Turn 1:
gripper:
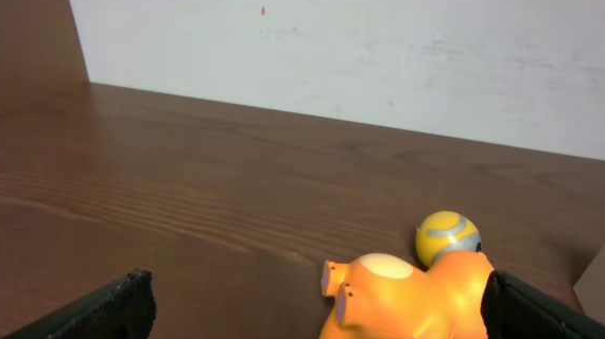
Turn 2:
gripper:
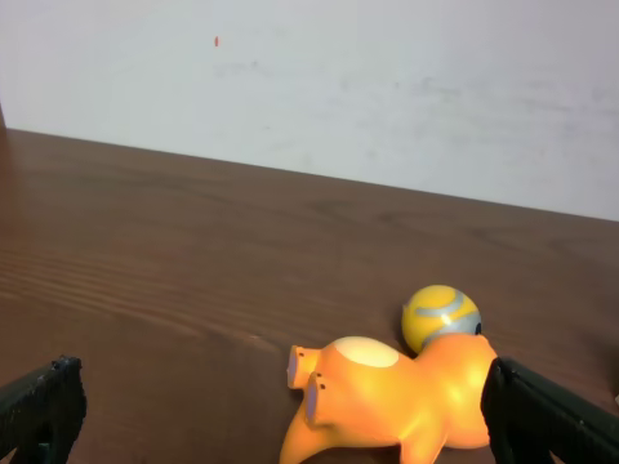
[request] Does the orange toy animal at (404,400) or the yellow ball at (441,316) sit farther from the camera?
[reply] the yellow ball
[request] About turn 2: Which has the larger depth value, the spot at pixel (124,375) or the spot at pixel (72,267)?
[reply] the spot at pixel (72,267)
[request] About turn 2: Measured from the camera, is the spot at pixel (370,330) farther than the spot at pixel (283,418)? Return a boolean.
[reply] true
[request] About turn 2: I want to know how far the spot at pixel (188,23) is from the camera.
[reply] about 52.0 cm
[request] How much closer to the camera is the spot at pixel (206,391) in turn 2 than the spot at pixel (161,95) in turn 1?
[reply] 36.4 cm
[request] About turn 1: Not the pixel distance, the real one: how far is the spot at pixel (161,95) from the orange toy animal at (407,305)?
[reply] about 58.5 cm
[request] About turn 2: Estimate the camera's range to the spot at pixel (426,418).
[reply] about 23.1 cm
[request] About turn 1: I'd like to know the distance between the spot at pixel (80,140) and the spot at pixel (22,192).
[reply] about 12.2 cm
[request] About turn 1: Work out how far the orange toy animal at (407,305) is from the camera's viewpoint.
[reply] about 21.9 cm
